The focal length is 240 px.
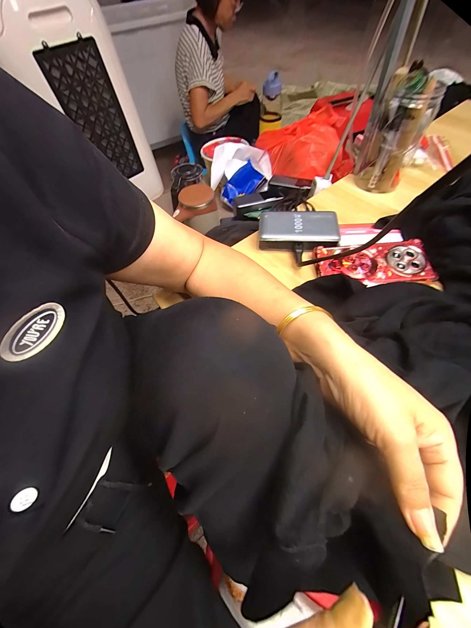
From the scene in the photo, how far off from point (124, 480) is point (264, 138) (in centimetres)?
87.8

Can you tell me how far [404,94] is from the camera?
368 millimetres

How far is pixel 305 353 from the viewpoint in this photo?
0.20 m

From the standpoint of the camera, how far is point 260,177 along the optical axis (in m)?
0.68

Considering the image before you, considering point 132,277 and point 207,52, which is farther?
point 207,52

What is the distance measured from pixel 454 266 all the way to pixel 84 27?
1104mm

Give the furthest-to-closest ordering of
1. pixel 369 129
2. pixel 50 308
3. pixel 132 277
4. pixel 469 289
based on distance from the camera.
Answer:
1. pixel 369 129
2. pixel 469 289
3. pixel 132 277
4. pixel 50 308

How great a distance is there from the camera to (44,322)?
152mm

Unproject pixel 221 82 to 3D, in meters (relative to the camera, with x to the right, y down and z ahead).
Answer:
(-0.068, -1.154, 1.200)

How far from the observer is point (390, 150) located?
415 mm

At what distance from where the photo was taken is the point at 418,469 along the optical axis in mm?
148

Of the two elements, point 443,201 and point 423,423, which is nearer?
point 423,423

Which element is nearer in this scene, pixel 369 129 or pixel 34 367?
pixel 34 367

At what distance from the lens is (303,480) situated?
15.8 cm

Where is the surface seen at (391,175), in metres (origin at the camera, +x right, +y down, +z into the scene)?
(0.298, -0.265, 0.461)

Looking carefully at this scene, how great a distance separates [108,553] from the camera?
1.004 feet

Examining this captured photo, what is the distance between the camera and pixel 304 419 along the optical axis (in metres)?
0.16

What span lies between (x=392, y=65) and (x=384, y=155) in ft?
0.39

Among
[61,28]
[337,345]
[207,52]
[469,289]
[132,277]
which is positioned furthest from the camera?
[207,52]

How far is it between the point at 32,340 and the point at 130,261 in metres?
0.10

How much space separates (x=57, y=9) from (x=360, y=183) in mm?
960

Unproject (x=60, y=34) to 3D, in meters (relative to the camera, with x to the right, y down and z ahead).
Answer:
(-0.506, -0.809, 0.697)

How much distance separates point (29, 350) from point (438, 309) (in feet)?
1.20
